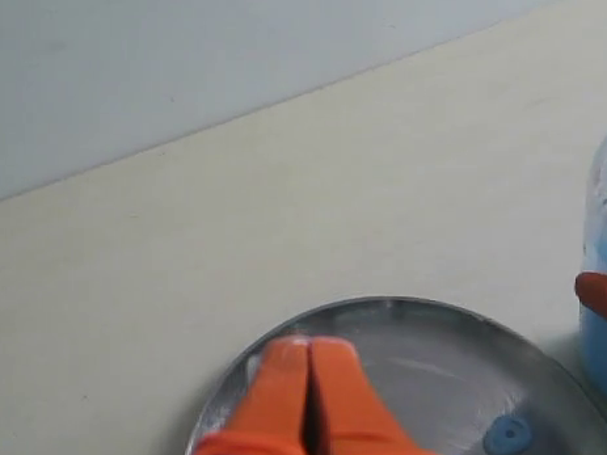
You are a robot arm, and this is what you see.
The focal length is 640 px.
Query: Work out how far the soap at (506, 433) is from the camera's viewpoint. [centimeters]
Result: 39.9 centimeters
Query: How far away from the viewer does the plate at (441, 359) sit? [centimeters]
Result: 43.7 centimeters
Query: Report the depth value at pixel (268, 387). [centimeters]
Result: 9.6 centimeters
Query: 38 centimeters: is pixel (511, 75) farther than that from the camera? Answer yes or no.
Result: Yes
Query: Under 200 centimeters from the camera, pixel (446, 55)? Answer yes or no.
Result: Yes
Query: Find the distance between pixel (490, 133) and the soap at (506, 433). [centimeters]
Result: 30.1 centimeters
